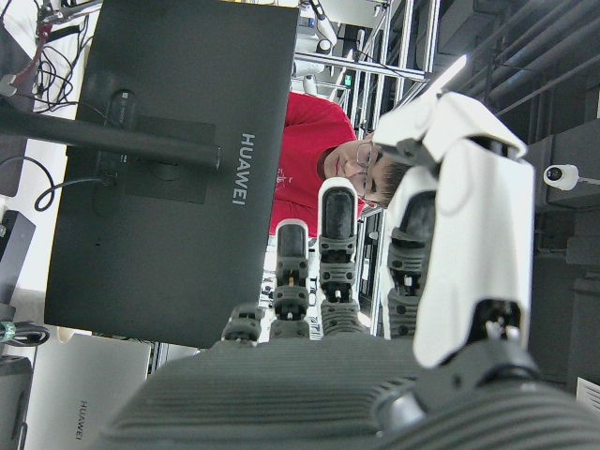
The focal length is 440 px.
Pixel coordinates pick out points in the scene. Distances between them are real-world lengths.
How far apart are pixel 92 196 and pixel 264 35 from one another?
1.177ft

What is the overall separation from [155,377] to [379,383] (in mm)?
54

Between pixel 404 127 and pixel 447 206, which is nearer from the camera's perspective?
pixel 447 206

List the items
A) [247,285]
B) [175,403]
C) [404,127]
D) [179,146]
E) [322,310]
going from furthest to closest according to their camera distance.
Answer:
[247,285], [179,146], [322,310], [404,127], [175,403]

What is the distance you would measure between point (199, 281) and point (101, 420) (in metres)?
0.402

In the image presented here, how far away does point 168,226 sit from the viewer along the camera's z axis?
25.11 inches

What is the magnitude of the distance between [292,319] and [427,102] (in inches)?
4.51

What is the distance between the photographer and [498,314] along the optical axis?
96 mm

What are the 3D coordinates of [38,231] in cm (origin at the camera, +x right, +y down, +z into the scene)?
(-46.9, 0.5, 77.5)

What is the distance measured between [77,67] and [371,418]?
93.2 centimetres

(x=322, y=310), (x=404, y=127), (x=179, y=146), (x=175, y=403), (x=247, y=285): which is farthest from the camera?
(x=247, y=285)

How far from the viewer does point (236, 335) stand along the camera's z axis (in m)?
0.185

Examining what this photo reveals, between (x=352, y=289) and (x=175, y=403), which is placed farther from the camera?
(x=352, y=289)

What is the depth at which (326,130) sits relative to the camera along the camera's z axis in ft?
4.075

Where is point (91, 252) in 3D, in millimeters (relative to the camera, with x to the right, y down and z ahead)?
(-311, 36, 643)

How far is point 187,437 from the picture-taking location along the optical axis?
8.9 centimetres

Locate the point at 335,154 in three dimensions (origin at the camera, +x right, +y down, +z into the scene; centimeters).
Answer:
(8.6, -18.7, 110.3)

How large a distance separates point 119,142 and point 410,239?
1.576 feet

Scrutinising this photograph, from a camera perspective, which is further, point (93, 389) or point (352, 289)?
point (93, 389)

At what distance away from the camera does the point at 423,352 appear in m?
0.105

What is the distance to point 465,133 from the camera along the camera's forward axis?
0.111 metres

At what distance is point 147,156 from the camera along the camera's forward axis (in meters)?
0.574

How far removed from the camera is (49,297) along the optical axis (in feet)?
2.121
